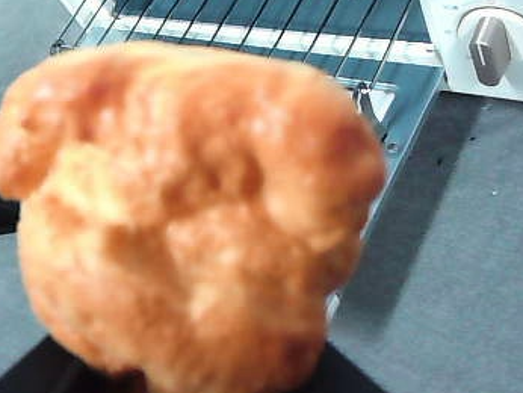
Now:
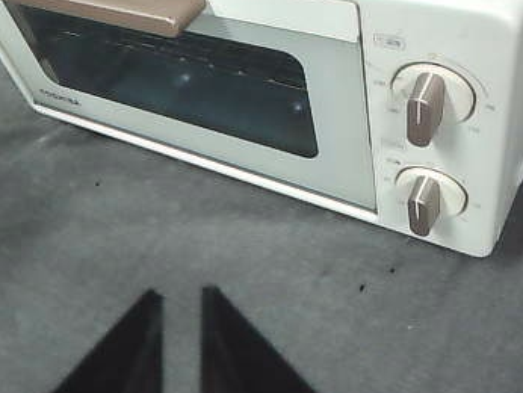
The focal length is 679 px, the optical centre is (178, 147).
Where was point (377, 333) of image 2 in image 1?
[458, 203]
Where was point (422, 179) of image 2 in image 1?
[483, 20]
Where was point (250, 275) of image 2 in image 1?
hidden
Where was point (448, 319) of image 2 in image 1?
out of view
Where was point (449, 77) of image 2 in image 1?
out of view
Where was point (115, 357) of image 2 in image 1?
on the gripper
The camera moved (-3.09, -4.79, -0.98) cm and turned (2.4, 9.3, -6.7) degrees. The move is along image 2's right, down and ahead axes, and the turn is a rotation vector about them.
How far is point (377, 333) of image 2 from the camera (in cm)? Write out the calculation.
In image 1: (458, 203)
Lens distortion: small
Corrected for the turn = (458, 203) rotated by (-2.4, -9.3, 6.7) degrees = (328, 253)
Disparity in y = 253 - 333 = -80 px
Pixels from centre = 253 - 147 = 106 px
Depth = (focal length * move down - pixels from centre * move ahead) / disparity = (679 * (-4.79) - 106 * (-0.98)) / (-80) = (-3252.41 - (-103.88)) / (-80) = -3148.53 / (-80) = 39.4 cm
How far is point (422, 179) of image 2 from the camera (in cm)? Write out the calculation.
In image 1: (483, 20)
Lens distortion: small
Corrected for the turn = (483, 20) rotated by (-2.4, -9.3, 6.7) degrees = (367, 83)
Disparity in y = 83 - 179 = -96 px
Pixels from centre = 83 - 147 = -64 px
Depth = (focal length * move down - pixels from centre * move ahead) / disparity = (679 * (-4.79) - (-64) * (-0.98)) / (-96) = (-3252.41 - 62.72) / (-96) = -3315.13 / (-96) = 34.5 cm
